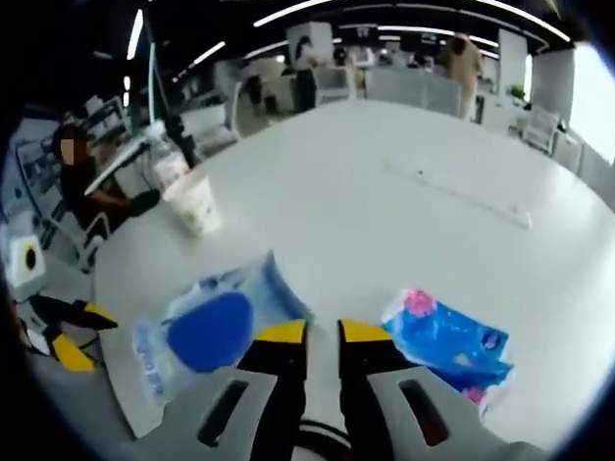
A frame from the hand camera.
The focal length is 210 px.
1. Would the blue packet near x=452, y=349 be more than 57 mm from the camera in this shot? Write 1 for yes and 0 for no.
1
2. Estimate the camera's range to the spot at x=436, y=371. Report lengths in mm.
~105 mm
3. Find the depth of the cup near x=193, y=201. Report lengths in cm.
~24.0 cm
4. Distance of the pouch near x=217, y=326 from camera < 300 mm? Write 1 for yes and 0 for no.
1
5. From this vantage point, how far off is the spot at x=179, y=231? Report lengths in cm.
~30.4 cm
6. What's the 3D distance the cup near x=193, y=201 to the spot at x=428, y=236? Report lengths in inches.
~11.7 in
